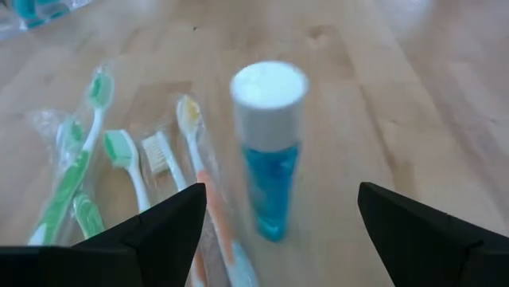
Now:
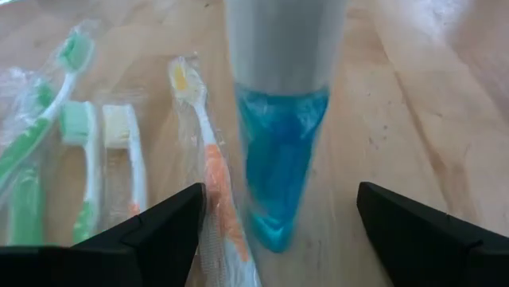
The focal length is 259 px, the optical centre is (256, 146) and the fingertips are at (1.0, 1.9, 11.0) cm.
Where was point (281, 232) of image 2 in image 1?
[277, 228]
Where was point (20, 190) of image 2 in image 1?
[82, 211]
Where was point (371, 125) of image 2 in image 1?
[341, 133]
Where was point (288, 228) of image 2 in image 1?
[282, 226]
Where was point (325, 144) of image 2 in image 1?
[307, 153]
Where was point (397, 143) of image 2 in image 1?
[362, 148]
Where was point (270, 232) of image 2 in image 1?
[268, 227]
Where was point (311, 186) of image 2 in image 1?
[299, 188]
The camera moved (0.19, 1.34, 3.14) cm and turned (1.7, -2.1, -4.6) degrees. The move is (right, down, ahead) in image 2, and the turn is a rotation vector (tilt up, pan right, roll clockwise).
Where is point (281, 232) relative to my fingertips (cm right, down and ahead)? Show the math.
In image 1: (277, 228)
Lens distortion: small
Corrected for the turn = (277, 228) rotated by (-1.7, 2.1, 4.6) degrees = (280, 239)
Disparity in y = 239 - 232 = 7 px, too small to triangulate
Depth ≈ 9.1 cm
Right of the camera = (x - centre x) · depth / focal length = (281 - 256) · 9.1 / 259 = 0.9 cm
Down from the camera = (y - centre y) · depth / focal length = (232 - 146) · 9.1 / 259 = 3.0 cm
Offset = (right, down, depth) - fingertips = (0.9, 3.0, 9.1) - (1.0, 1.9, 11.0) = (-0.1, 1.1, -1.9) cm
Between the fingers? yes
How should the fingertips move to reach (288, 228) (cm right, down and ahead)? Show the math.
In image 1: (282, 226)
Lens distortion: small
Corrected for the turn = (282, 226) rotated by (-1.7, 2.1, 4.6) degrees = (285, 237)
Disparity in y = 237 - 228 = 9 px, too small to triangulate
Depth ≈ 9.2 cm
Right of the camera = (x - centre x) · depth / focal length = (288 - 256) · 9.2 / 259 = 1.1 cm
Down from the camera = (y - centre y) · depth / focal length = (228 - 146) · 9.2 / 259 = 2.9 cm
Offset = (right, down, depth) - fingertips = (1.1, 2.9, 9.2) - (1.0, 1.9, 11.0) = (0.1, 1.0, -1.8) cm
Between the fingers? yes
